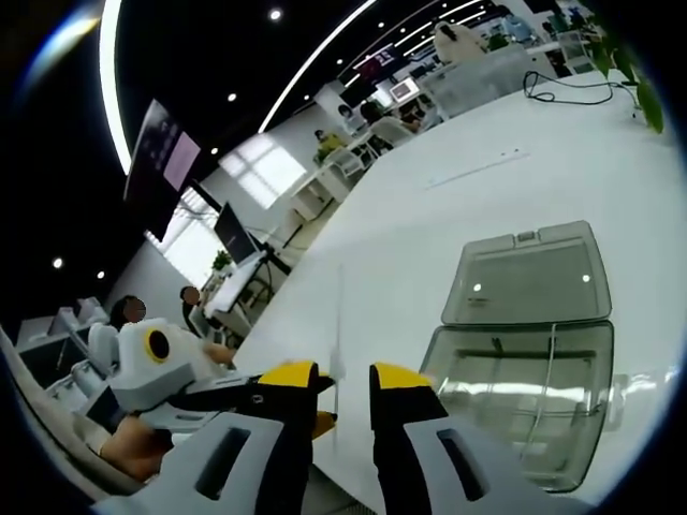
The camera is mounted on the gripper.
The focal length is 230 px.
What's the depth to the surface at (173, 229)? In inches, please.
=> ~147.3 in
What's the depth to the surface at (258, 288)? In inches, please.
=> ~135.7 in
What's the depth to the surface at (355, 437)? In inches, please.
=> ~7.8 in
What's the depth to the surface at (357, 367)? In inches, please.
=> ~11.0 in
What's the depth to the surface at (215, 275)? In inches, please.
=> ~121.7 in
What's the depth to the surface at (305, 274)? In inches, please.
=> ~26.3 in
